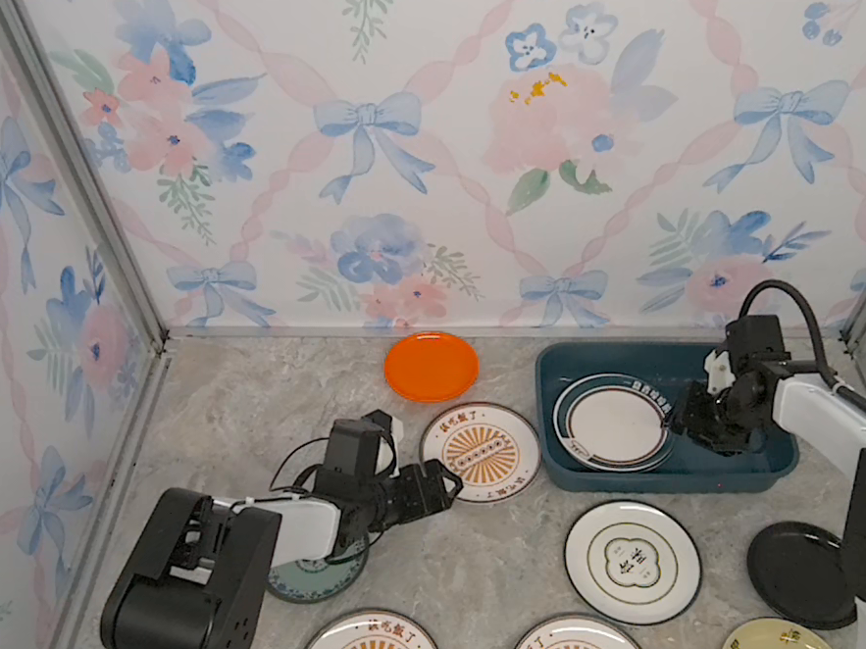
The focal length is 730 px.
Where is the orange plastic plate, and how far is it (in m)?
(424, 367), 1.183 m
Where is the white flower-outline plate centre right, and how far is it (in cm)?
(628, 562), 96.3 cm
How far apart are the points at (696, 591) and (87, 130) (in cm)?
100.7
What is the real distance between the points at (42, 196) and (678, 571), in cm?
95.9
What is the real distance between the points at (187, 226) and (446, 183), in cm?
40.0
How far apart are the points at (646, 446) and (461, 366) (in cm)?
32.1
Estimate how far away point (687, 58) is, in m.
0.921
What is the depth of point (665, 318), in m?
1.255
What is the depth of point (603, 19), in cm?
89.1
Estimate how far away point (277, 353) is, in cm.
120.7
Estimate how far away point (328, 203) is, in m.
1.083
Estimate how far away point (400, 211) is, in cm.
108.8
